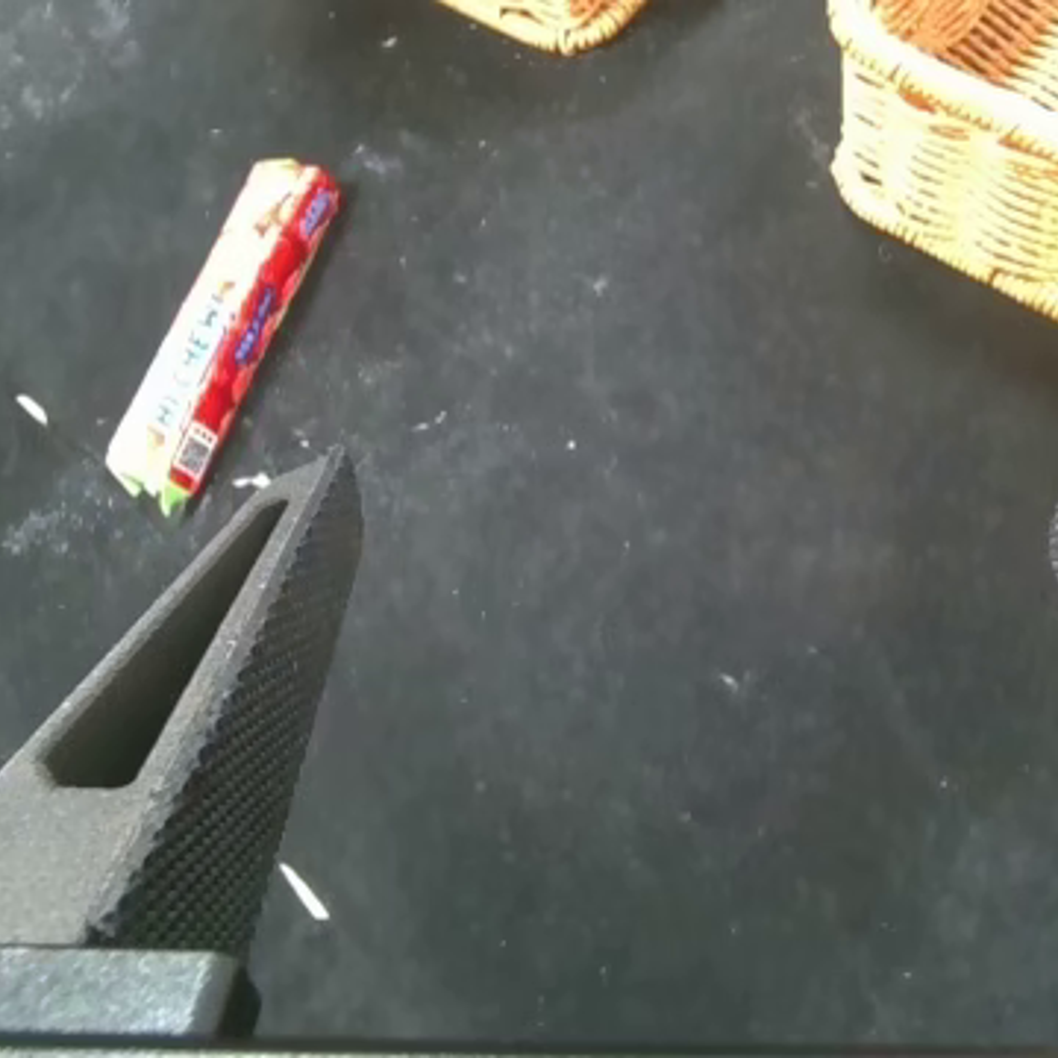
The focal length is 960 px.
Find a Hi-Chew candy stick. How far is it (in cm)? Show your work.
Pixel: (174, 427)
Endpoints: (142, 491), (301, 166)
Span in the image = √((301 - 142)² + (491 - 166)²) = 362 px
Physical span ≈ 13.0 cm
Distance = focal length × physical span / span in the image = 960 × 13.0 / 362 = 34.5 cm
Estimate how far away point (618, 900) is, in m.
0.252
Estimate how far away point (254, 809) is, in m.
0.093
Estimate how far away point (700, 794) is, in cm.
25.7
